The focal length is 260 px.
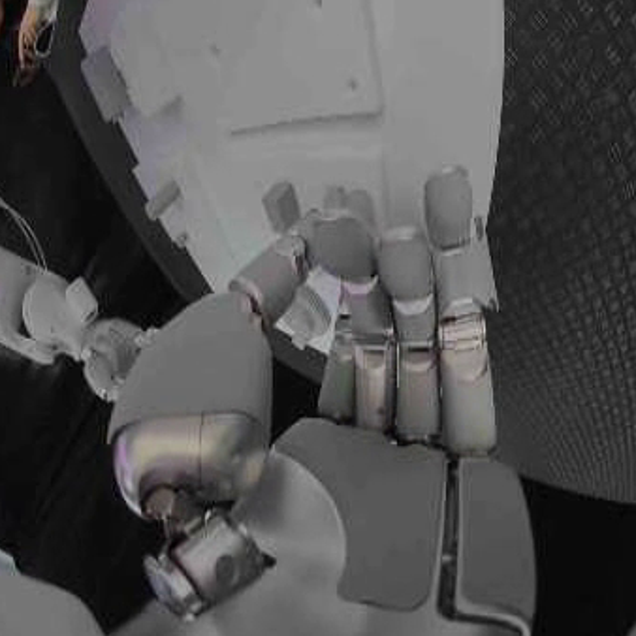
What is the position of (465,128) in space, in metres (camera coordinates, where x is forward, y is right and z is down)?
(0.079, 0.060, -0.058)

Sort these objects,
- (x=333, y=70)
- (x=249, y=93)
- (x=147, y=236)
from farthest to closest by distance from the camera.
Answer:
(x=147, y=236) → (x=249, y=93) → (x=333, y=70)

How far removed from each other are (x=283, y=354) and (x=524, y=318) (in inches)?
14.79

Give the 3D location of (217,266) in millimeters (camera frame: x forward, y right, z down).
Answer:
(322, -136, -54)

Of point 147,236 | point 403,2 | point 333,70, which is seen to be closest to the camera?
point 403,2

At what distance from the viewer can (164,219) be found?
289 mm

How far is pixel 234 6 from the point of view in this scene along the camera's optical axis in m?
0.077

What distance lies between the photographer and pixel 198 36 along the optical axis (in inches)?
3.91

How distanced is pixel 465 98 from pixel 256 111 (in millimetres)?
104

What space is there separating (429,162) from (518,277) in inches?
2.89

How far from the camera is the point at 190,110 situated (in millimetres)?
148

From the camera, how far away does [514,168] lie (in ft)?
0.268

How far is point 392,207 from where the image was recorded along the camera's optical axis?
0.124 meters

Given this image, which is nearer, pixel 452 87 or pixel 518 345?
pixel 452 87

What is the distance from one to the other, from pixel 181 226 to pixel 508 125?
316mm

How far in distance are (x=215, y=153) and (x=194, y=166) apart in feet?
0.135

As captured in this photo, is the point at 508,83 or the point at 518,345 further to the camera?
the point at 518,345

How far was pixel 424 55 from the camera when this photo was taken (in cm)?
6.8

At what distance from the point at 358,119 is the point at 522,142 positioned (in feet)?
0.241

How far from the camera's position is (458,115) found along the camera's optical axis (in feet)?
0.253

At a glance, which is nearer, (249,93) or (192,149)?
(249,93)

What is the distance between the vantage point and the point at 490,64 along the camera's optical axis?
0.191ft

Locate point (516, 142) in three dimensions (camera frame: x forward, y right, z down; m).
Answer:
(0.075, 0.083, -0.055)
